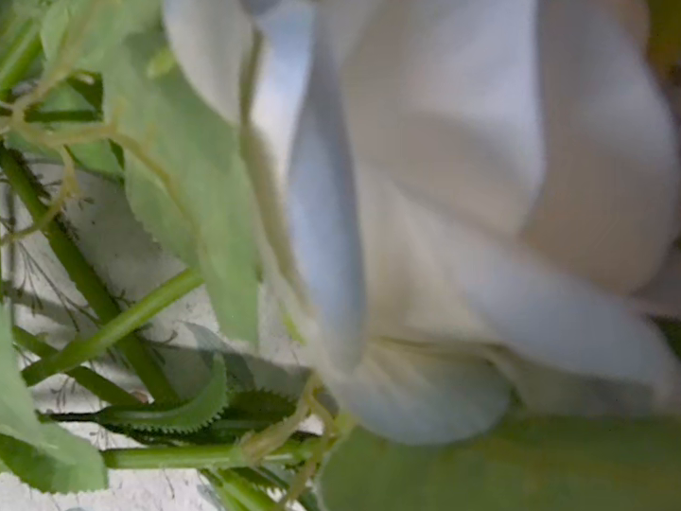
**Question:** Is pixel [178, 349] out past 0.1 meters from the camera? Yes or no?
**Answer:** yes

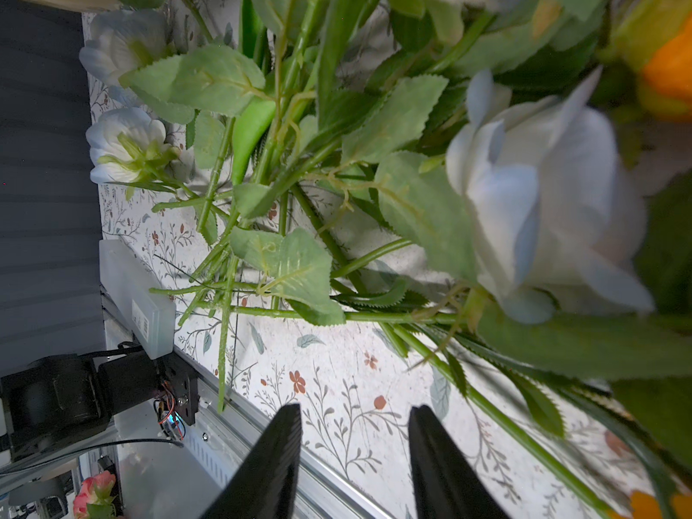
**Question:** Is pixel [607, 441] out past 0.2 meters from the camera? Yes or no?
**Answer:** no

